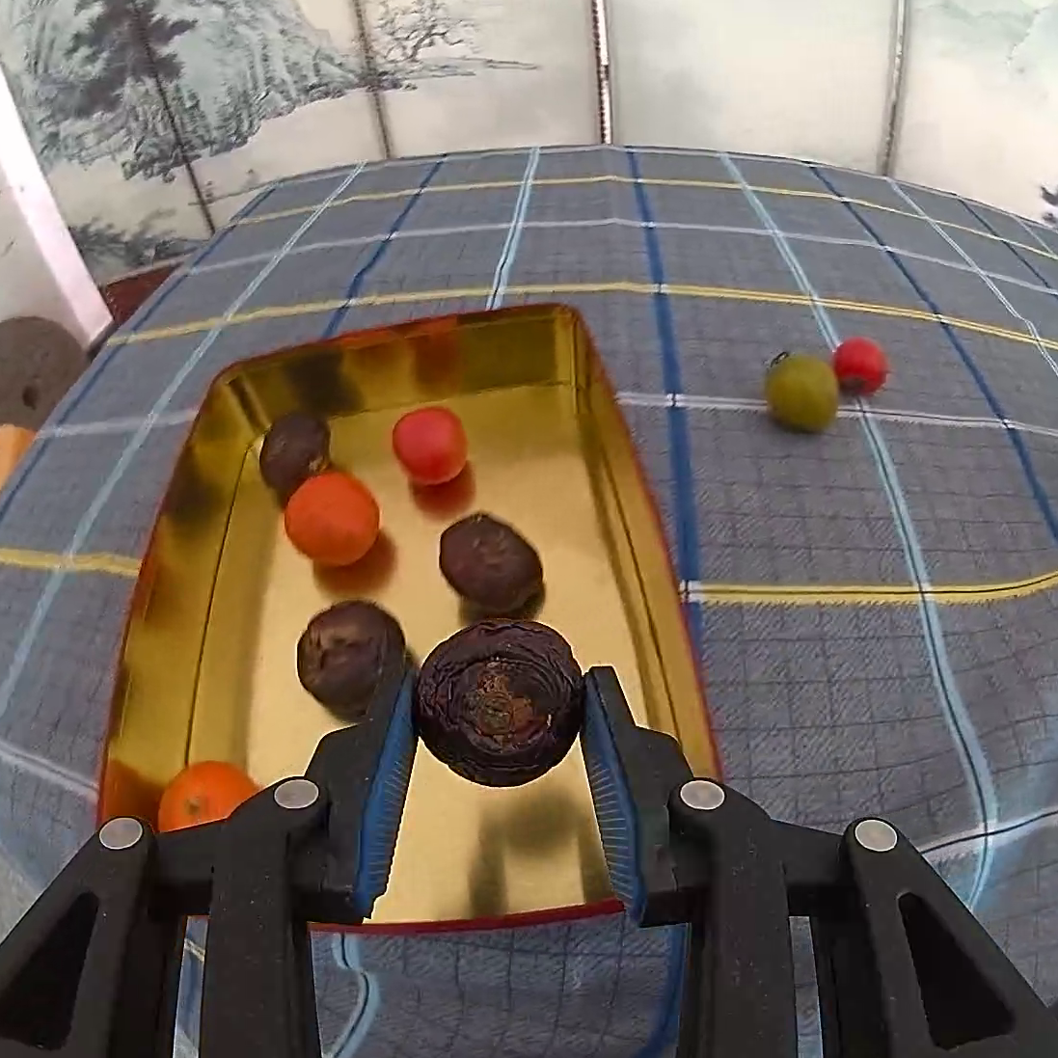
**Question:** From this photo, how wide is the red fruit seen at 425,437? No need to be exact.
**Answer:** 3 centimeters

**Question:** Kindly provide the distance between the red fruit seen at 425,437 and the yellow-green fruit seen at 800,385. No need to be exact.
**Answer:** 17 centimeters

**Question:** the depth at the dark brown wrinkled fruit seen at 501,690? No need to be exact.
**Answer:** 11 centimeters

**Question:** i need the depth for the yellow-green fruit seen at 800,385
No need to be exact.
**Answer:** 24 centimeters

